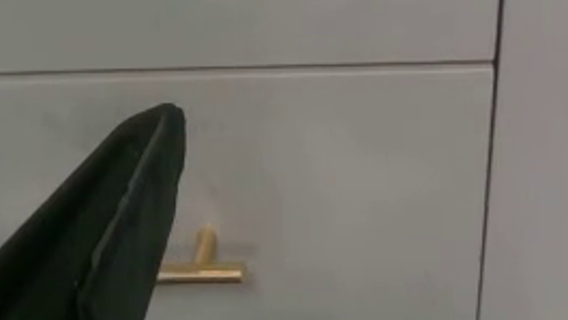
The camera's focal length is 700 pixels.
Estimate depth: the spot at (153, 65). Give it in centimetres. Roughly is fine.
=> 34 centimetres
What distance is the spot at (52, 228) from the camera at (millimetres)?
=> 97 millimetres
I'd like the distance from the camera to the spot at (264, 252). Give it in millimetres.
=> 444 millimetres
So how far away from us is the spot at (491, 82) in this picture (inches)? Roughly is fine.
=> 13 inches
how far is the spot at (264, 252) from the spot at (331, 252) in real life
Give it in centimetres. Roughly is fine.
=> 4 centimetres
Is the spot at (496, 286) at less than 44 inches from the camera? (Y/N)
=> Y
